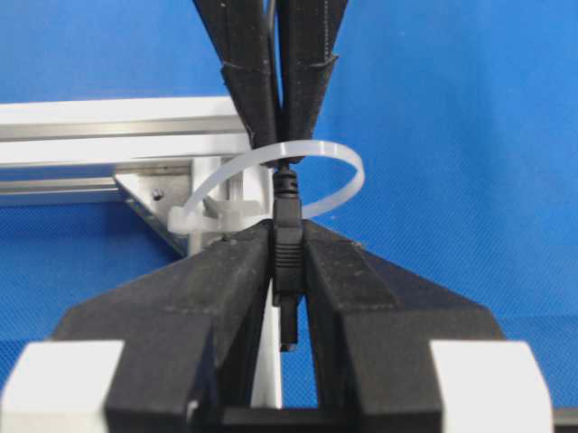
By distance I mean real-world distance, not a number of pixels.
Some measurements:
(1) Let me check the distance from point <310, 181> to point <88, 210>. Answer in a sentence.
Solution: That's roughly 9.0cm.
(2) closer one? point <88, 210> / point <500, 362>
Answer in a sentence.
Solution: Pretty sure it's point <500, 362>.
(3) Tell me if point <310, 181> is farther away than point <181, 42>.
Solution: No.
